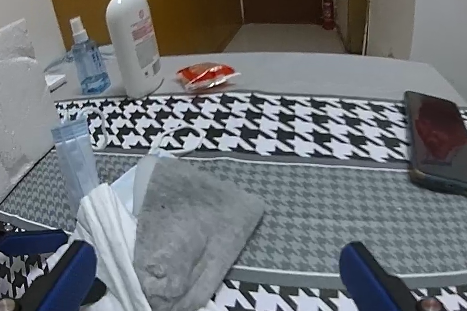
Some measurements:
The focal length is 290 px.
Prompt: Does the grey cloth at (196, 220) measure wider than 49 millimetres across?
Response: yep

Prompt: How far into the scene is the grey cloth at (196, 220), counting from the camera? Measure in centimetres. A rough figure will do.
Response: 18 centimetres

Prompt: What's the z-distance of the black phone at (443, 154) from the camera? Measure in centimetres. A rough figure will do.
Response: 21 centimetres

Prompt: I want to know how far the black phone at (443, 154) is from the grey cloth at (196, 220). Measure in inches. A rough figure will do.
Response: 9 inches

